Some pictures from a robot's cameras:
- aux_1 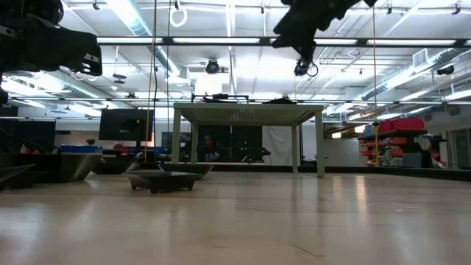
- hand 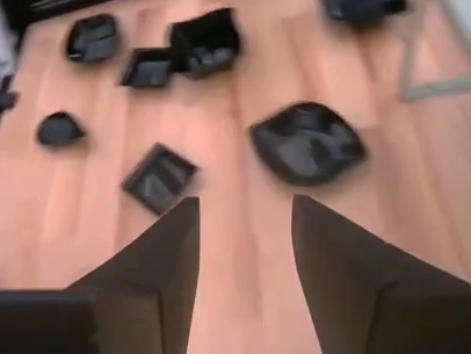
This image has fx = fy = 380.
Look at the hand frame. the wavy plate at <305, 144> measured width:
81 mm
